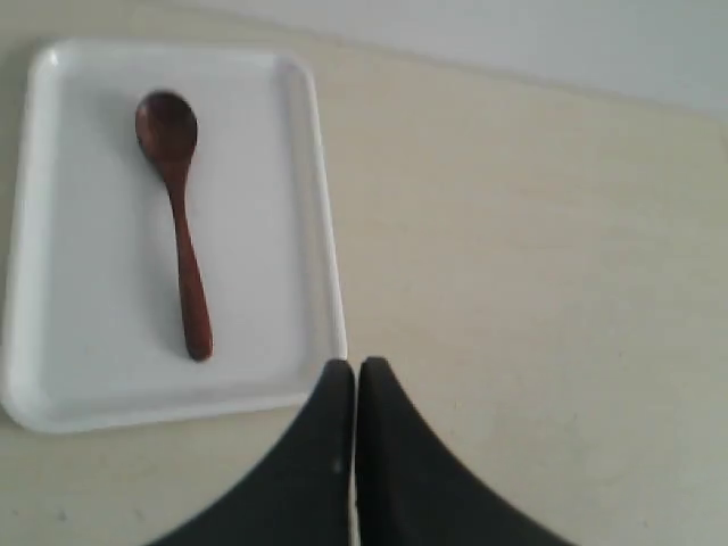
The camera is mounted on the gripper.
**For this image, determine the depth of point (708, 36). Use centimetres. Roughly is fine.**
45cm

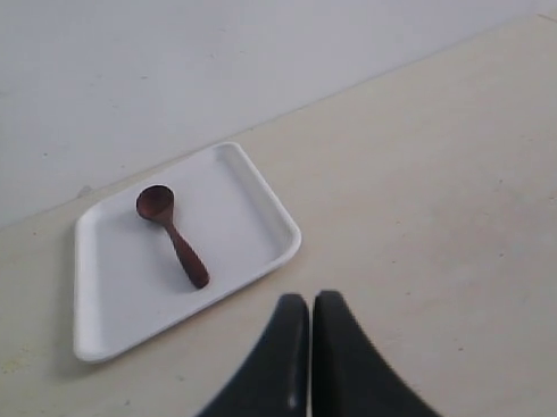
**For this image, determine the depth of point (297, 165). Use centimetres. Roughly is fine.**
58cm

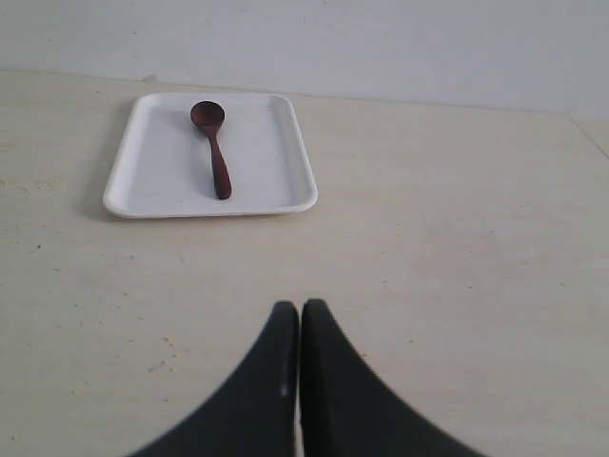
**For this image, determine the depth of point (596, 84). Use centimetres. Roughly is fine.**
64cm

